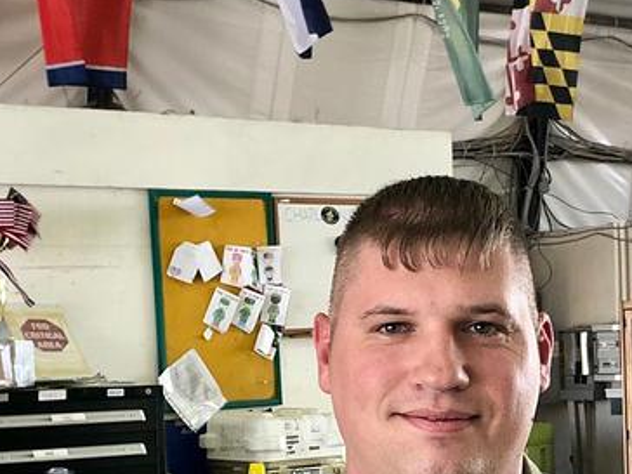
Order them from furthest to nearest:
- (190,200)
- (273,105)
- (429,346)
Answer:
1. (273,105)
2. (190,200)
3. (429,346)

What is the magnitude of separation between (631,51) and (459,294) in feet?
30.5

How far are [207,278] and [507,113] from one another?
4.92 m

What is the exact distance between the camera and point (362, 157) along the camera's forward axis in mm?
6090

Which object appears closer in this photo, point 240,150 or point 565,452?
point 240,150

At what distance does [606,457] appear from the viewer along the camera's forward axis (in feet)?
33.2

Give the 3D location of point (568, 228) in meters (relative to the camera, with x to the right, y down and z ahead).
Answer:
(1.91, -0.07, 10.45)

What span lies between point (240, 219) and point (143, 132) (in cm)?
53

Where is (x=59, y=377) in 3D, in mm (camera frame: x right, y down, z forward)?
(-965, 533, 5298)

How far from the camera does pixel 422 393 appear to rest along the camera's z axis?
4.77ft

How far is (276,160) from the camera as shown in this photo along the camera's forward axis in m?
5.88

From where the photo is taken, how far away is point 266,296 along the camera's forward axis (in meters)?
5.77

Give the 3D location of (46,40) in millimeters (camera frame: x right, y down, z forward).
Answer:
(-1280, -929, 6771)

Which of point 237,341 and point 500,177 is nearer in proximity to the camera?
point 237,341

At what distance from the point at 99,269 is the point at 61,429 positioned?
951 millimetres

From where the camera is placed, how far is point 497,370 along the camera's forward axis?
1484mm

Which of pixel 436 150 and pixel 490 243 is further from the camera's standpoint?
pixel 436 150

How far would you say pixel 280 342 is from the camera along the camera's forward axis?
5805mm

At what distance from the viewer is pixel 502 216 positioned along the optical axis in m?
1.58

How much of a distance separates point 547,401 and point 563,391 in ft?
0.95

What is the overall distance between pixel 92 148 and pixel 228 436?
1.24m

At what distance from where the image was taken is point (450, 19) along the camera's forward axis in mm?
7845

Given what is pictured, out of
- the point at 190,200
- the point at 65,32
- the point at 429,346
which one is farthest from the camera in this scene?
the point at 65,32
